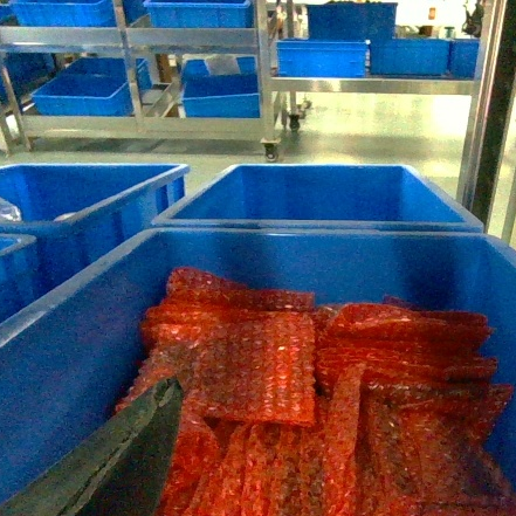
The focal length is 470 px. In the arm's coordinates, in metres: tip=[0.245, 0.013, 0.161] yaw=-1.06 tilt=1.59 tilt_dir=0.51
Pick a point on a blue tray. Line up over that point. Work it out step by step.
Blue tray: pixel (41, 380)
Where the gripper would land: below the picture
Offset right in the picture ≈ -0.178 m
Offset up in the picture ≈ 0.136 m
Picture right, in the arm's axes = (cos(yaw), sin(yaw)) = (cos(-1.06), sin(-1.06)) = (0.489, -0.872)
Picture up, in the arm's axes = (-sin(yaw), cos(yaw)) = (0.872, 0.489)
Move = offset right · picture right + offset up · picture up = -0.178 · (0.489, -0.872) + 0.136 · (0.872, 0.489) = (0.032, 0.222) m
New position = tip + move = (0.245, 0.013) + (0.032, 0.222) = (0.277, 0.235) m
Length of the move = √(0.032² + 0.222²) = 0.224 m
Lined up before the move (within 0.02 m)? 0.224 ≥ 0.02, so no
